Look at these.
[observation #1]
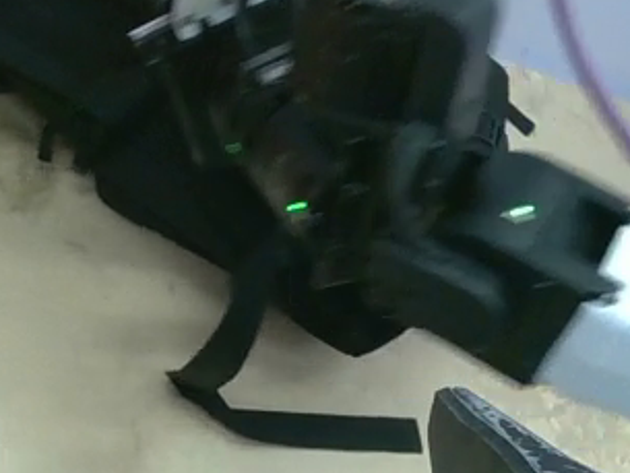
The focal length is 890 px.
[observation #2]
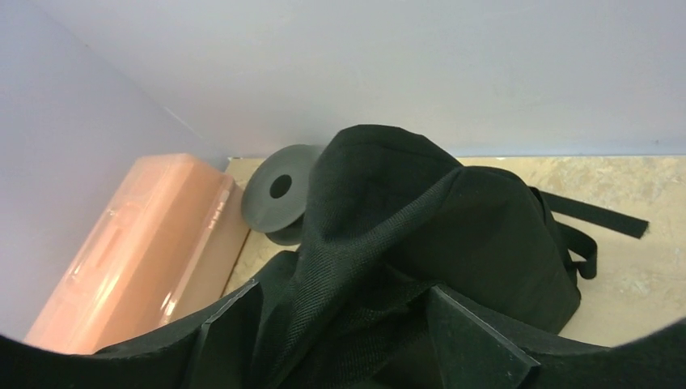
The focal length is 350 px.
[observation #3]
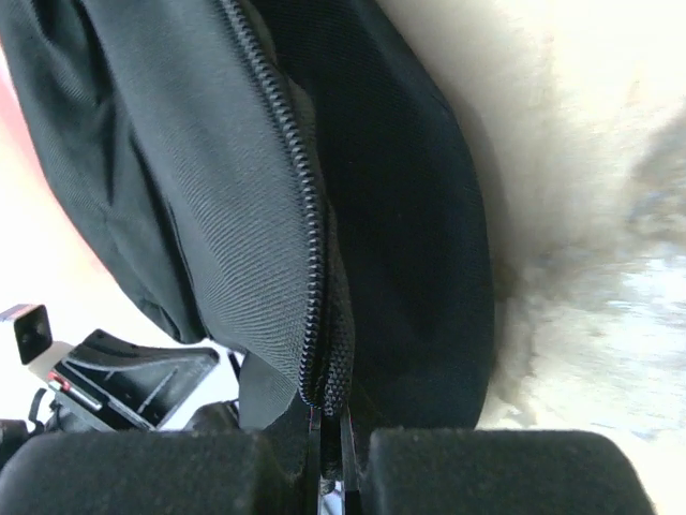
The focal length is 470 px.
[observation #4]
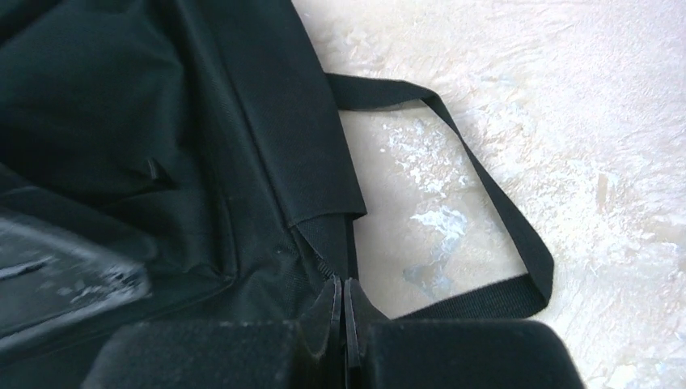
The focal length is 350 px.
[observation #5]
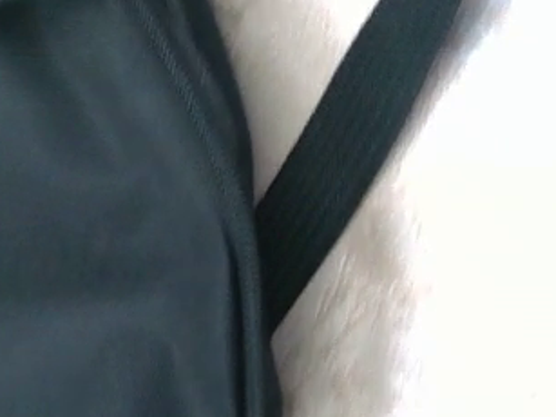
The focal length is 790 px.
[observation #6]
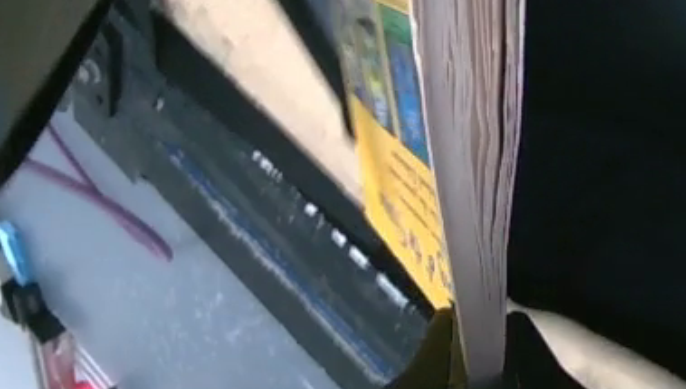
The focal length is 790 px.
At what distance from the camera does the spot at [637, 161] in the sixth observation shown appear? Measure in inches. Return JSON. {"value_in": 8.5}
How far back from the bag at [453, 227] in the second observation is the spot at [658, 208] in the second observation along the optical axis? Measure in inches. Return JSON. {"value_in": 10.7}
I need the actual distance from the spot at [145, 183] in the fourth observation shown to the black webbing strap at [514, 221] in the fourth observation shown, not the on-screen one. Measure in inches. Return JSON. {"value_in": 8.7}
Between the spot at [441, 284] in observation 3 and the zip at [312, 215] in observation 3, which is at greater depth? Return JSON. {"value": "spot at [441, 284] in observation 3"}
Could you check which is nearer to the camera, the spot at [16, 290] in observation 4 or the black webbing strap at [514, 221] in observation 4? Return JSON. {"value": "spot at [16, 290] in observation 4"}
